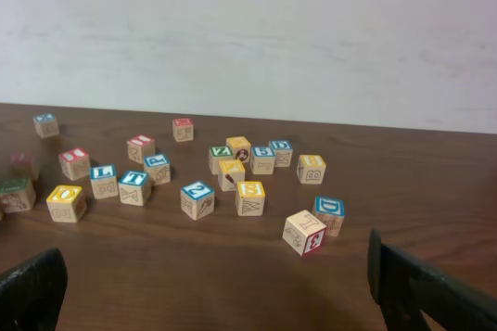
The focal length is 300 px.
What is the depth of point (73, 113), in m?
0.606
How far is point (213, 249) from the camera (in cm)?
31.5
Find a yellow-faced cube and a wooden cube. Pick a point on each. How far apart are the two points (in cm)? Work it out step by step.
Yellow-faced cube: pixel (312, 166), depth ≈ 40.5 cm
Wooden cube: pixel (303, 235), depth ≈ 30.1 cm
Difference in the image plane ≈ 8.1 cm
Depth difference = 40.5 - 30.1 = 10.4 cm
Distance = √(difference in the image plane² + depth difference²) = √(8.1² + 10.4²) = 13.2 cm
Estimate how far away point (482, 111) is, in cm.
57.9
